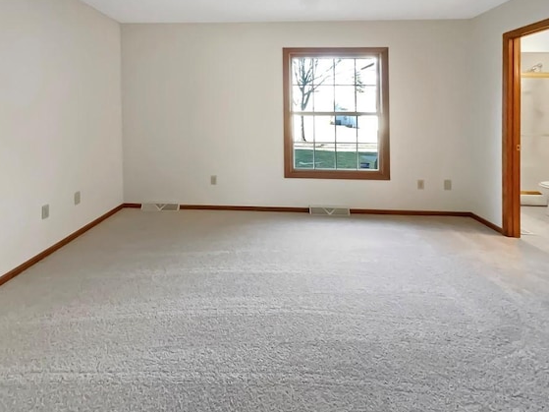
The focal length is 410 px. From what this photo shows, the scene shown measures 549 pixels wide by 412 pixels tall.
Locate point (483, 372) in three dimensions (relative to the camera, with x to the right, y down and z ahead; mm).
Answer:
(931, 739, 1855)

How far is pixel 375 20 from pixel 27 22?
11.9ft

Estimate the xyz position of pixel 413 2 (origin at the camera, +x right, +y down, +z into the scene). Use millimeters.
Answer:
(1387, -2024, 4057)

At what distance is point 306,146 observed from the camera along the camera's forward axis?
17.2ft

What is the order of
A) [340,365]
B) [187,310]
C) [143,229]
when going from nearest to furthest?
[340,365]
[187,310]
[143,229]

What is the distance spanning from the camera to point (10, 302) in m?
2.56

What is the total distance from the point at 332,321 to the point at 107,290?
1514 millimetres

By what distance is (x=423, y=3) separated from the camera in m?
4.09

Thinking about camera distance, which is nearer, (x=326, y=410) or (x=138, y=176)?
(x=326, y=410)

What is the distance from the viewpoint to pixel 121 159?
17.2 ft

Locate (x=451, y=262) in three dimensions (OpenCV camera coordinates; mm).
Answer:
(1428, 452, 3344)

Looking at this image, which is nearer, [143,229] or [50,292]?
[50,292]

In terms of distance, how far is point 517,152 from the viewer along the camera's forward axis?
159 inches

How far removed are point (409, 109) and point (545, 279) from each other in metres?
2.62

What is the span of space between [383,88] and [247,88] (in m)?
1.67

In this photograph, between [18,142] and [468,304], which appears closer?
[468,304]

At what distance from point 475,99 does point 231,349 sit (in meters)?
4.18

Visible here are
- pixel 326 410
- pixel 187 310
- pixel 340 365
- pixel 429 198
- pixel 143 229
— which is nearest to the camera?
pixel 326 410

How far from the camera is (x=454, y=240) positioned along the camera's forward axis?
399cm

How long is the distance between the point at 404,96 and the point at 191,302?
3696 millimetres

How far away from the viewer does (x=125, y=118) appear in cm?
521

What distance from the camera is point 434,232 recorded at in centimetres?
426

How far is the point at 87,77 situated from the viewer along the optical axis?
423 centimetres
